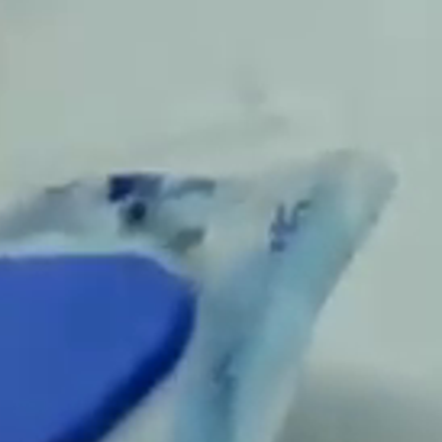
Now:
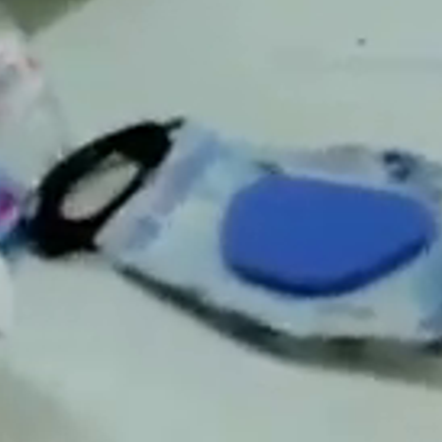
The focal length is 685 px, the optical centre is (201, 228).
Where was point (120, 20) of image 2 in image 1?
out of view
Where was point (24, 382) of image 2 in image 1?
out of view
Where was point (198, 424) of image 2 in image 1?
out of view
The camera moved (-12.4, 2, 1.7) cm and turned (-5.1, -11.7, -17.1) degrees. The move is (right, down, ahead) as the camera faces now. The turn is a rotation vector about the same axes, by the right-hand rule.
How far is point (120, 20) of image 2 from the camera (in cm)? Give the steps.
In image 1: out of view, so can't triangulate
Depth ~ 73.8 cm
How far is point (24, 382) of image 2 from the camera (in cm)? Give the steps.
In image 1: out of view, so can't triangulate
Depth ~ 32.5 cm
